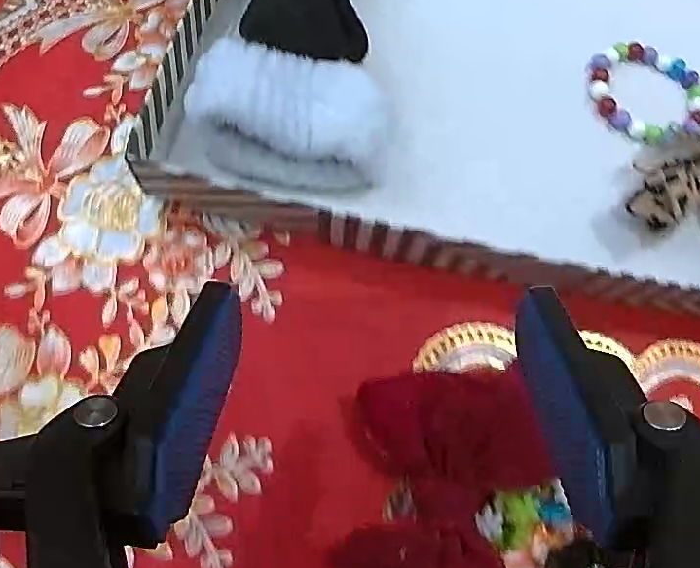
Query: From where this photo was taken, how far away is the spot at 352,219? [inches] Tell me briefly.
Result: From where the picture was taken, the spot at 352,219 is about 8.2 in away.
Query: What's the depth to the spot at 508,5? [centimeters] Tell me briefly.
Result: The estimated depth of the spot at 508,5 from the camera is 28.5 cm.
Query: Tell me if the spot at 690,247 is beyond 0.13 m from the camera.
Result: Yes
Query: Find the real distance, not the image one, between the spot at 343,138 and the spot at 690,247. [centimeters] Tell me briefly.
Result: The Euclidean distance from the spot at 343,138 to the spot at 690,247 measures 16.7 cm.
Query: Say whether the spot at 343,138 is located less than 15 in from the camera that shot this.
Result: Yes
